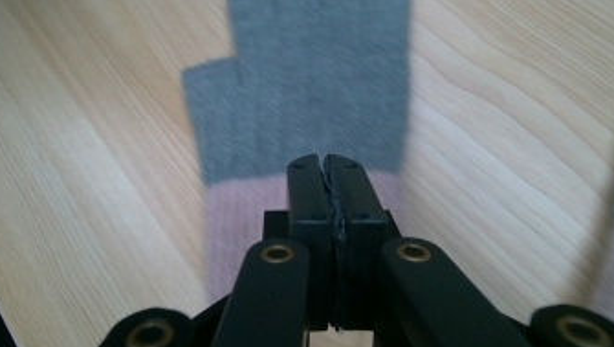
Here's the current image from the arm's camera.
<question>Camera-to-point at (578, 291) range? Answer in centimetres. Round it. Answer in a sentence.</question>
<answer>It's roughly 16 cm from the lens.</answer>
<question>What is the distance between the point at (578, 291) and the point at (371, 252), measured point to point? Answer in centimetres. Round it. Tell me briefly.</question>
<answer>Looks like 13 cm.</answer>
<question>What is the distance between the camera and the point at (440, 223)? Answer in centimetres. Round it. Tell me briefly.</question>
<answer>17 cm or so.</answer>
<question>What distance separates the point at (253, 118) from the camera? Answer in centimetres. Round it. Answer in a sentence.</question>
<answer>I'd say 18 cm.</answer>
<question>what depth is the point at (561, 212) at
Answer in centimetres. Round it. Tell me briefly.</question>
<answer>About 17 cm.</answer>
